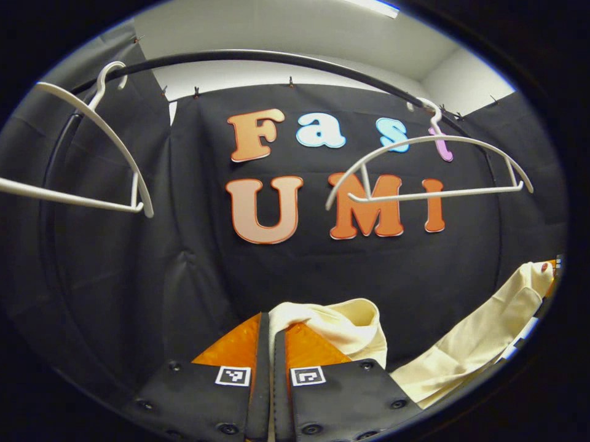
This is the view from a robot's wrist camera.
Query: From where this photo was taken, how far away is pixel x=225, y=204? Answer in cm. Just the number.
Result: 78.1
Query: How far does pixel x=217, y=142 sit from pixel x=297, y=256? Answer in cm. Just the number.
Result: 68.1
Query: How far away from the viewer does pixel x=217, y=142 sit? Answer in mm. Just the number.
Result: 776
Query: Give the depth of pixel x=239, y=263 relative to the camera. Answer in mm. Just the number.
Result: 794
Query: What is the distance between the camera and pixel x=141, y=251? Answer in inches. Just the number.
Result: 20.1
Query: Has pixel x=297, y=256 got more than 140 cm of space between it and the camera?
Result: nope
